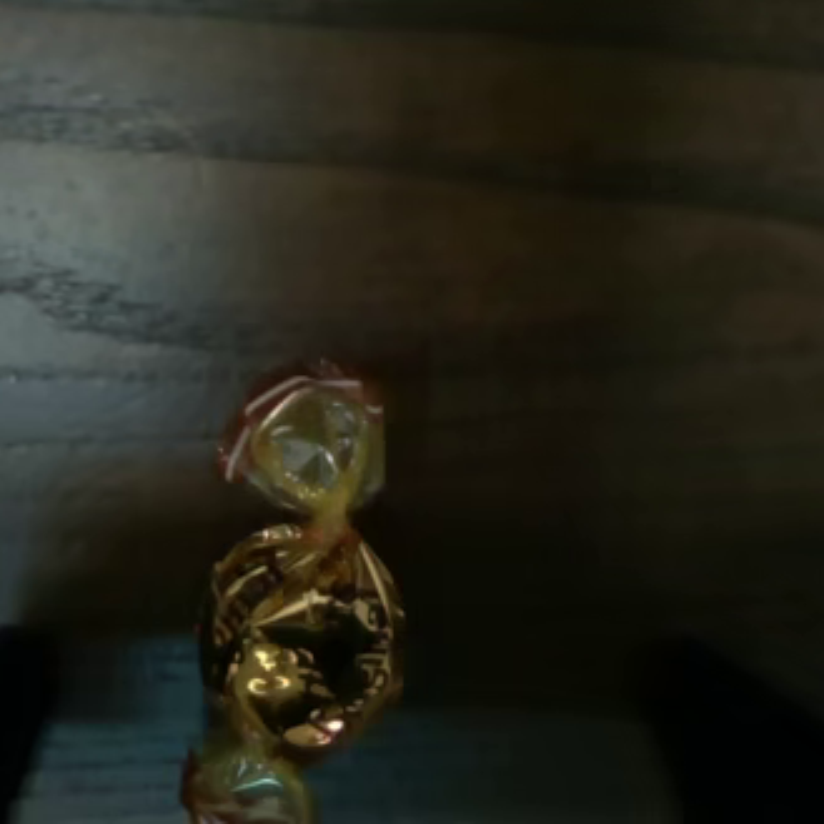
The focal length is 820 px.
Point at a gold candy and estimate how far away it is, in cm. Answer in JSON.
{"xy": [306, 599], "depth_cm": 8.1}
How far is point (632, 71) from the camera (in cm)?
8.5
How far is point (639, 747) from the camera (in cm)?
10.0
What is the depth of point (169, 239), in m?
0.09
